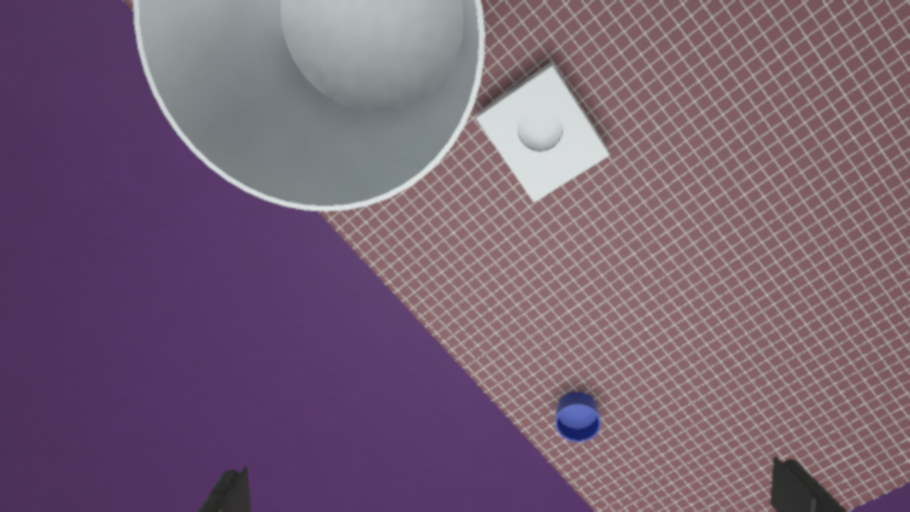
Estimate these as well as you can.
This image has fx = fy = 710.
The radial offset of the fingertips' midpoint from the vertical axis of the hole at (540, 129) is 4 mm.
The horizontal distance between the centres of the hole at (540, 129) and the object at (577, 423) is 224 mm.
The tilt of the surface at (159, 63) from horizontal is 81 degrees.
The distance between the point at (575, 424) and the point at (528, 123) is 239 mm.
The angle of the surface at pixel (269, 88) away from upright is 9 degrees.
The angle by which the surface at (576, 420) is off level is 2 degrees.
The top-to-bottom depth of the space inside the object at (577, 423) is 14 mm.
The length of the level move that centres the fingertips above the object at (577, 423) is 223 mm.
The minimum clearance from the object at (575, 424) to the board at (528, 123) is 160 mm.
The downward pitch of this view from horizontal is 66 degrees.
